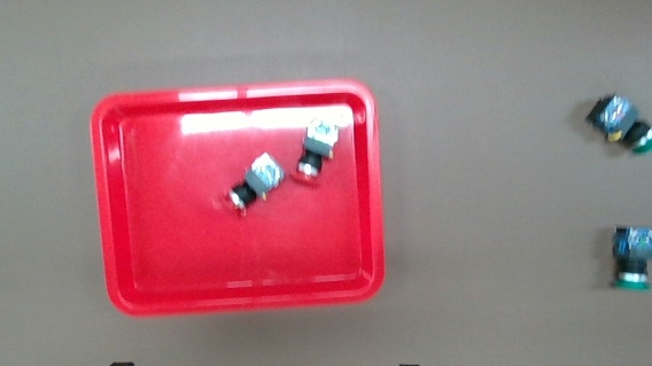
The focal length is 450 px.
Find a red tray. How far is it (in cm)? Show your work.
Location: (171, 149)
Edges: (98, 206), (380, 189)
Span in pixels = √((380 - 98)² + (206 - 189)²) = 283 px
True span ≈ 33.3 cm
Distance = focal length × true span / span in pixels = 450 × 33.3 / 283 = 53.0 cm
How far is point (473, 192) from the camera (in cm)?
55.4
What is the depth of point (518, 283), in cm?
56.5
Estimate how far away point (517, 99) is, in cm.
54.6
